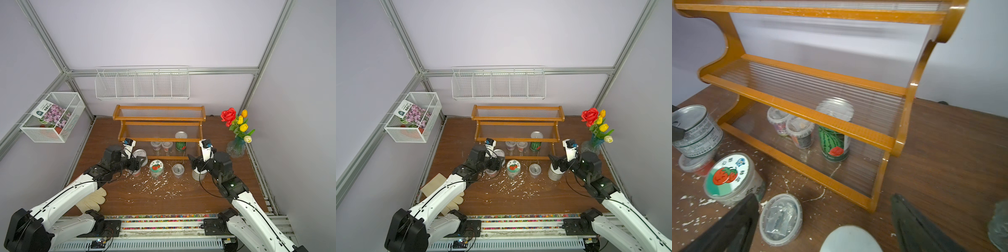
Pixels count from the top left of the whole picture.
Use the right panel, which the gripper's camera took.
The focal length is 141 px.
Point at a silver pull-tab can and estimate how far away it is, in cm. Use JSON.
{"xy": [693, 131], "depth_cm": 23.3}
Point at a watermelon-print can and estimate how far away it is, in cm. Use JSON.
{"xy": [835, 139], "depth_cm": 28.1}
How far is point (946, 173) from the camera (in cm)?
32.1
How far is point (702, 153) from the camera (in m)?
0.258
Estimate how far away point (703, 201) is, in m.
0.318
